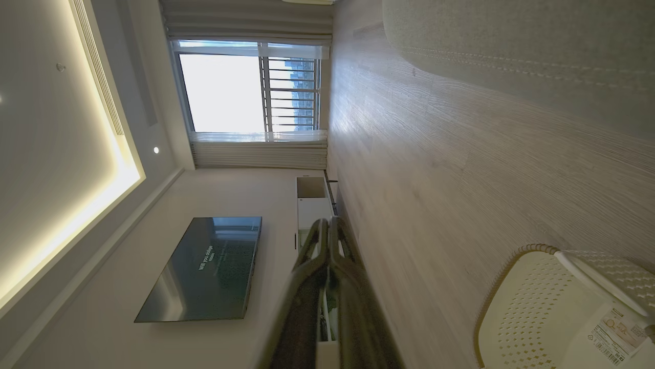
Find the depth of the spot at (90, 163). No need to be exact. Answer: It's 2.53 metres away.
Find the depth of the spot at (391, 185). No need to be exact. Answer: It's 1.30 metres away.
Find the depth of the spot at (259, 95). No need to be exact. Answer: It's 3.58 metres away.
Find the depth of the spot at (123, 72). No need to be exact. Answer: It's 2.84 metres away.
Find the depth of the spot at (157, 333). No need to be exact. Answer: It's 1.63 metres away.
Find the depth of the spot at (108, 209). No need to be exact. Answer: It's 2.54 metres away.
